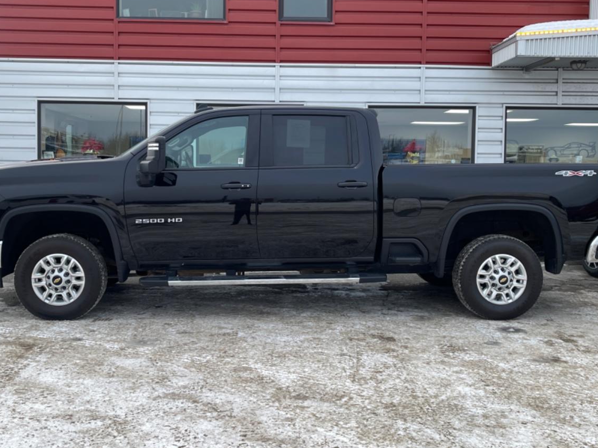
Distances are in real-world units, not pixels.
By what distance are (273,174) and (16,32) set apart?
6.88 metres

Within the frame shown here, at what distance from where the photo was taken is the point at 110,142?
1055 centimetres

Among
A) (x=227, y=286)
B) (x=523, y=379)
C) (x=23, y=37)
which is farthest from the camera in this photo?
(x=23, y=37)

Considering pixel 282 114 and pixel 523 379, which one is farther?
pixel 282 114

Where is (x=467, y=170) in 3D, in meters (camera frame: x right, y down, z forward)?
(1.51, -0.48, 5.78)

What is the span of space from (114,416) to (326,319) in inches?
100

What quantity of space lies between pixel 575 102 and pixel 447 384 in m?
8.18

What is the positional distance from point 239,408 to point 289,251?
218 cm

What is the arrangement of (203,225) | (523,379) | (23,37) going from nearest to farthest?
(523,379) < (203,225) < (23,37)

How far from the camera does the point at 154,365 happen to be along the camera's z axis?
4.45m

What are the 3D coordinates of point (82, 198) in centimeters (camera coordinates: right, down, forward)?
(-188, -22, 549)

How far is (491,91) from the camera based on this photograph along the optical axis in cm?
1078

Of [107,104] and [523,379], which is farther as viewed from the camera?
[107,104]

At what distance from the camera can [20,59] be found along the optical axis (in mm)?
10278

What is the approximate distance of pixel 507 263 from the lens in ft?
19.1

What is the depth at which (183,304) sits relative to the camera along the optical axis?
632 centimetres

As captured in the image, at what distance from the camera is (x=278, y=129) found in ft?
19.2

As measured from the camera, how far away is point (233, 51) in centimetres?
1049

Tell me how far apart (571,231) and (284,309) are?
271 cm

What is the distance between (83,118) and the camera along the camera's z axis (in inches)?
414

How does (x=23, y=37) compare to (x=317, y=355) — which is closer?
(x=317, y=355)

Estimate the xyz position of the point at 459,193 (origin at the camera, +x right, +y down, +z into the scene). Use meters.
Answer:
(1.42, -0.27, 5.74)

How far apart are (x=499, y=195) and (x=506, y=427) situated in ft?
8.83
